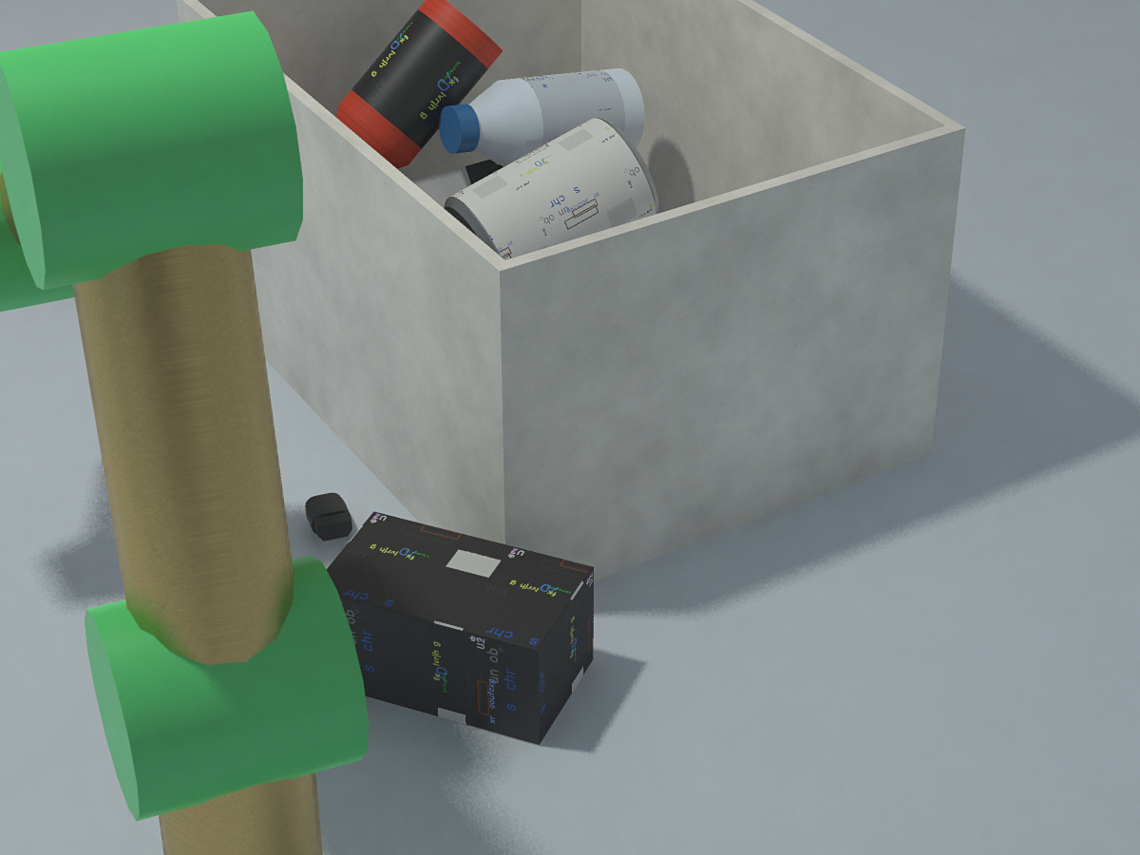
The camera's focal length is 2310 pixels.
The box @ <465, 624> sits 1.17 m from the camera.
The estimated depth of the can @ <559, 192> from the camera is 1.34 m.
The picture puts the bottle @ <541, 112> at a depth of 1.45 m.
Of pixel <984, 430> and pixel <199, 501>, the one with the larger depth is pixel <984, 430>.
